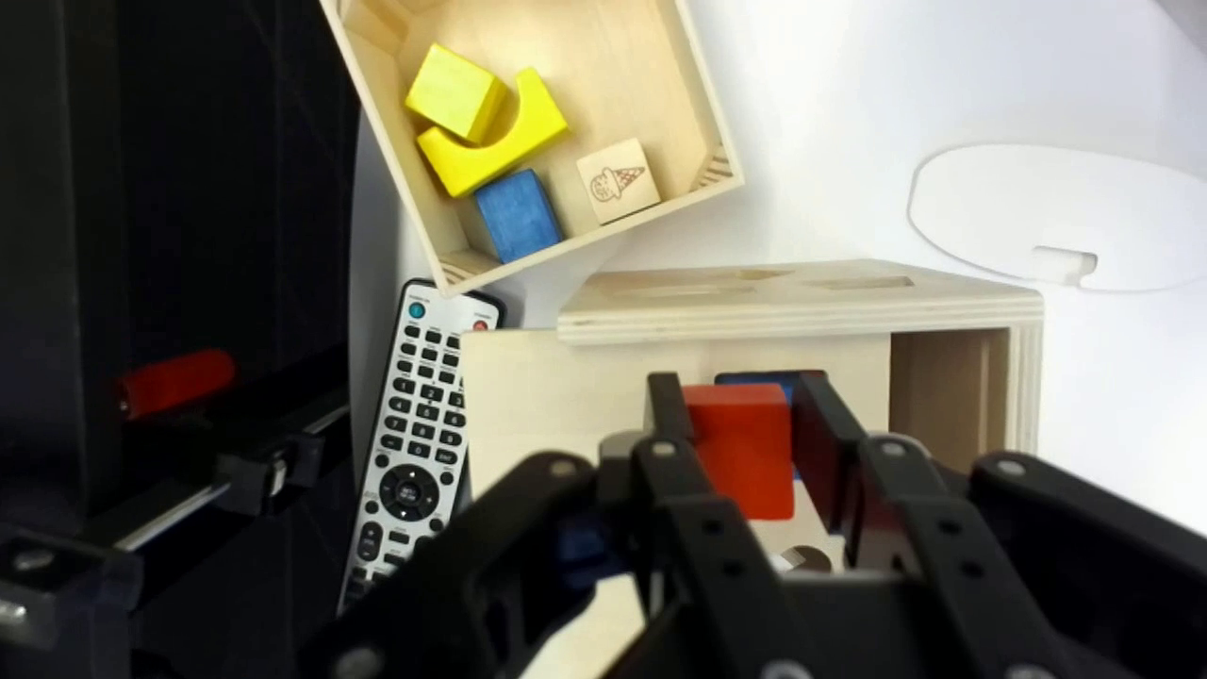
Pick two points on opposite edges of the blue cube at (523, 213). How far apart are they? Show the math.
True size: about 3.1 cm
Edge pixels: (488, 228), (549, 203)
Apparent size = sqrt((549 - 488)^2 + (228 - 203)^2) = 66 px
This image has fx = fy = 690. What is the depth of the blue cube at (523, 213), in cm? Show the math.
Distance = focal length * true size / apparent size = 690 * 3.1 / 66 = 32.4 cm
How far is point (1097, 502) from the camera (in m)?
0.110
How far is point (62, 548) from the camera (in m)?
0.191
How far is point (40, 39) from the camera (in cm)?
19.5
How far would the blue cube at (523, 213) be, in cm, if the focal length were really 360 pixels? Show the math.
Distance = focal length * true size / apparent size = 360 * 3.1 / 66 = 16.9 cm
